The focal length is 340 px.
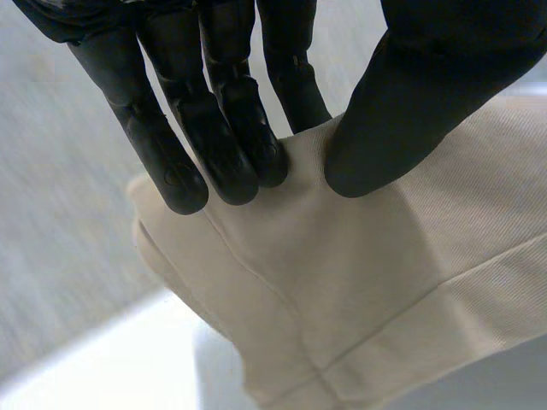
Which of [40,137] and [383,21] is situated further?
[383,21]

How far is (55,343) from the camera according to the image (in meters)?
0.538

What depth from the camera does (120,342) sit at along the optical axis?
0.477 m

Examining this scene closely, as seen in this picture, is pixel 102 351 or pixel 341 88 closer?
pixel 102 351

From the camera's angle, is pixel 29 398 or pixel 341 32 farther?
pixel 341 32

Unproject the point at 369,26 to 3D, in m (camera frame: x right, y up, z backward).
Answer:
(0.202, 0.386, -0.705)

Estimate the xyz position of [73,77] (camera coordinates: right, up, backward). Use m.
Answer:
(-0.313, 0.204, -0.519)

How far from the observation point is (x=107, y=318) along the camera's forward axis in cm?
56.1

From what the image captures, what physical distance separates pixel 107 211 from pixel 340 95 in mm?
498

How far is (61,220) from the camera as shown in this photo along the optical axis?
52.9 cm

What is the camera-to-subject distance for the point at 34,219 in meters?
0.515

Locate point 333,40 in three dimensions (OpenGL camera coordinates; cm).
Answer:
(12.1, 34.0, -67.8)

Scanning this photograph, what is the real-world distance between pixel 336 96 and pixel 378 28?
0.183 m

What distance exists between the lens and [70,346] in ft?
1.764

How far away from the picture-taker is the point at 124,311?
57.0 centimetres

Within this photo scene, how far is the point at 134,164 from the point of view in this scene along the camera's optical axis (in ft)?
1.839

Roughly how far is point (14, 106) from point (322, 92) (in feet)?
1.720

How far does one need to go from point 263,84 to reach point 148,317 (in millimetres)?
454

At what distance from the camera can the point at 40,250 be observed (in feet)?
1.712

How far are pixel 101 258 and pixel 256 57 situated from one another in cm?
44.9

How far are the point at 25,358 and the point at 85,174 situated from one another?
12.01 inches
